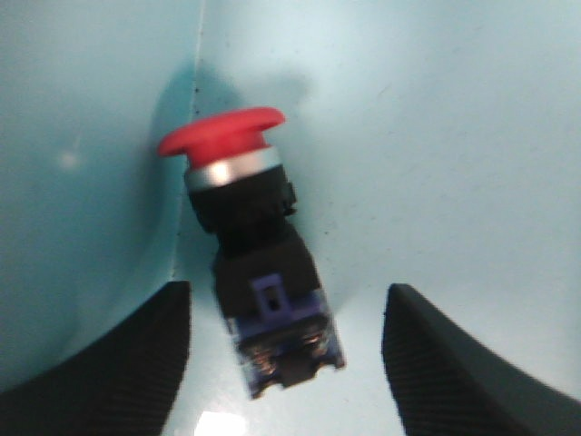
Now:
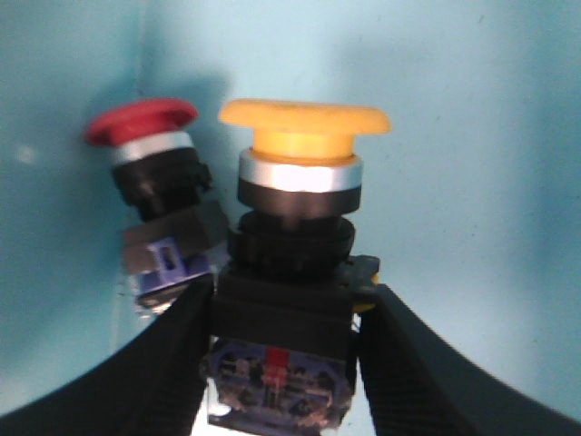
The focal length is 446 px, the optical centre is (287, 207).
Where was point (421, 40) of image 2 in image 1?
[522, 61]
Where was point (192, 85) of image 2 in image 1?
[265, 88]
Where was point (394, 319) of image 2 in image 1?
on the gripper
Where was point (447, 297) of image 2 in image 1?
[529, 340]
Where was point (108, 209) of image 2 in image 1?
[169, 227]
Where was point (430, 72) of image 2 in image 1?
[529, 97]
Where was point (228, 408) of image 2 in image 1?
on the gripper
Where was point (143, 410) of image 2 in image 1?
on the gripper
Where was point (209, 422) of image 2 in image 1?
on the gripper
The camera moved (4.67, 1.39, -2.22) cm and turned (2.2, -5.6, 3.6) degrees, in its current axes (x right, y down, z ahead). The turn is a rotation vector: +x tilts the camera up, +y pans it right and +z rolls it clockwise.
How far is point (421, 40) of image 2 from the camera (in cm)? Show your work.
In image 1: (522, 61)
Lens distortion: small
Corrected for the turn = (522, 61) rotated by (-2.2, 5.6, -3.6) degrees = (568, 55)
Disparity in x = 568 − 421 = 147 px
Pixels from centre = 568 − 287 = 281 px
Depth = (focal length × move right − pixels from centre × move ahead) ÷ disparity = (446 × 4.67 − 281 × (-2.22)) ÷ 147 = (2082.82 − (-623.82)) ÷ 147 = 2706.64 ÷ 147 = 18.4 cm
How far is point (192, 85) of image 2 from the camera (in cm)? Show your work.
In image 1: (265, 88)
Lens distortion: small
Corrected for the turn = (265, 88) rotated by (-2.2, 5.6, -3.6) degrees = (302, 106)
Disparity in x = 302 − 192 = 110 px
Pixels from centre = 302 − 287 = 15 px
Depth = (focal length × move right − pixels from centre × move ahead) ÷ disparity = (446 × 4.67 − 15 × (-2.22)) ÷ 110 = (2082.82 − (-33.3)) ÷ 110 = 2116.12 ÷ 110 = 19.2 cm
